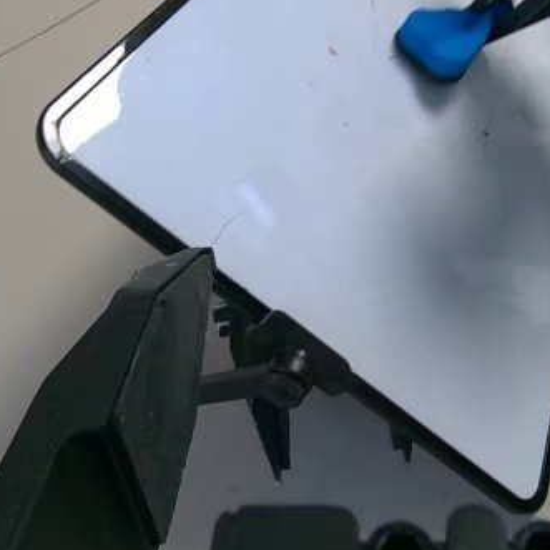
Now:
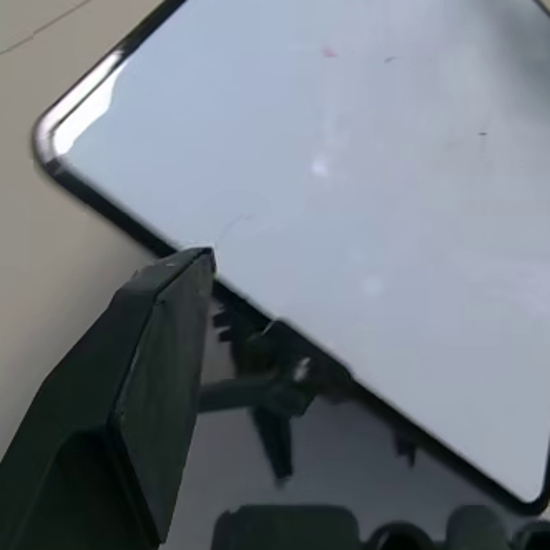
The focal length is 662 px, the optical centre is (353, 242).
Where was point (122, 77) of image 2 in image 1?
[127, 70]
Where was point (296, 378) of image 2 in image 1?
[293, 368]
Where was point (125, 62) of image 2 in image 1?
[130, 55]
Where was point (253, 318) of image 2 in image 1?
[252, 309]
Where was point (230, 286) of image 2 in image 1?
[229, 276]
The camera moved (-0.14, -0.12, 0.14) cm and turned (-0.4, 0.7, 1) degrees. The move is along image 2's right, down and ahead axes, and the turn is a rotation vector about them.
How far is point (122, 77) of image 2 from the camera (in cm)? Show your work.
In image 1: (127, 70)
Lens distortion: small
Corrected for the turn = (127, 70) rotated by (0.4, -0.7, -1) degrees = (114, 68)
Disparity in y = 68 - 77 = -9 px, too small to triangulate
Depth by eye: about 8.5 cm
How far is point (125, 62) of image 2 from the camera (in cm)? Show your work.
In image 1: (130, 55)
Lens distortion: small
Corrected for the turn = (130, 55) rotated by (0.4, -0.7, -1) degrees = (117, 53)
Disparity in y = 53 - 62 = -9 px, too small to triangulate
Depth by eye: about 8.6 cm
